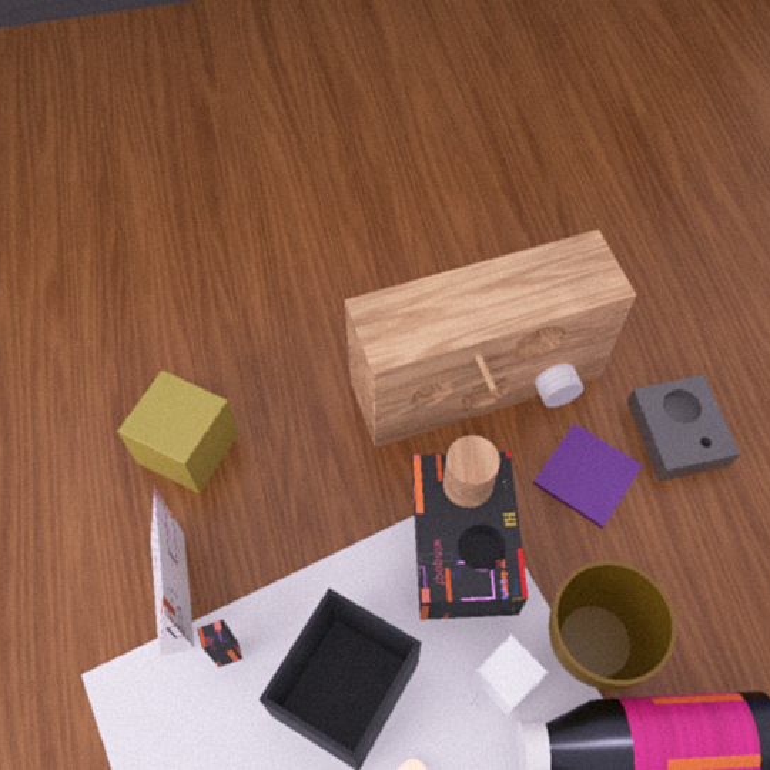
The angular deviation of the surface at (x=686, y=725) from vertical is 77 degrees.
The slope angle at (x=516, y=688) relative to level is 1 degree.
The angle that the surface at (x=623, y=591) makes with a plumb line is 12 degrees.
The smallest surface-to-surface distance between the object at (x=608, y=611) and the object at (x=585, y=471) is 4.8 centimetres.
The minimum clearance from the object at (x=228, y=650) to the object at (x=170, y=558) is 1.2 centimetres.
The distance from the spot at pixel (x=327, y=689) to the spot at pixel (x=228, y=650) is 6.4 centimetres.
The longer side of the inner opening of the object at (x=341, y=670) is 6.4 centimetres.
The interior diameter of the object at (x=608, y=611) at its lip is 6.5 centimetres.
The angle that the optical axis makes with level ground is 61 degrees.
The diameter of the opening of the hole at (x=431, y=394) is 3.0 centimetres.
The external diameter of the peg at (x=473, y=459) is 3.1 centimetres.
